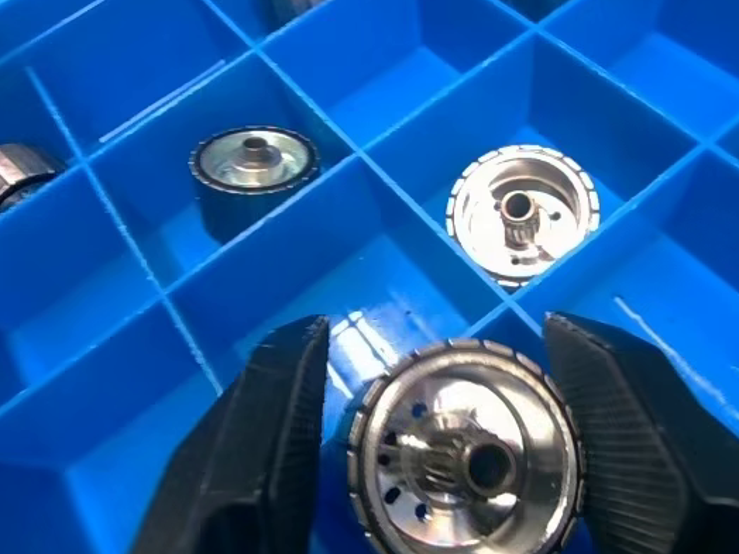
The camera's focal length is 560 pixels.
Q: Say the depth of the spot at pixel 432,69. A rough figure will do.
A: It's 0.19 metres away.
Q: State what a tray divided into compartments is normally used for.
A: Sorting and holding separate items
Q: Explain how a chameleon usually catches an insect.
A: It shoots out its long, sticky tongue to grab the insect.
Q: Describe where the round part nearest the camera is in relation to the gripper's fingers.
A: It is between the two gripper fingers.
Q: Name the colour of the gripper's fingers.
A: Black
